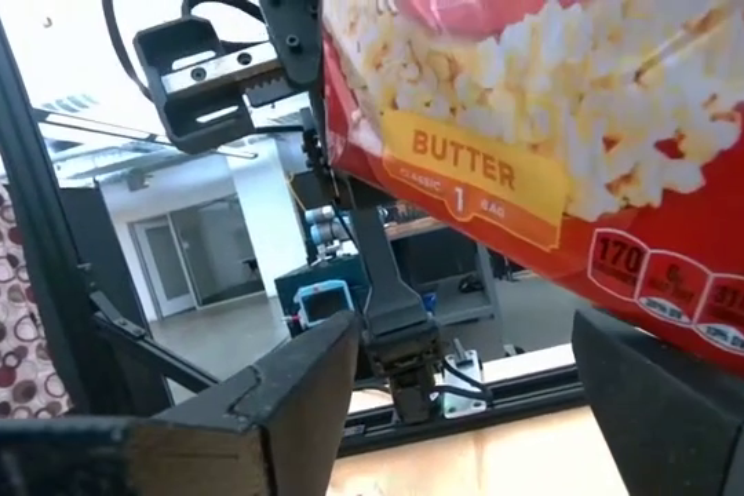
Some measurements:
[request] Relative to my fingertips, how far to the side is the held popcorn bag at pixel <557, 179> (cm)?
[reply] Right: 1.5 centimetres.
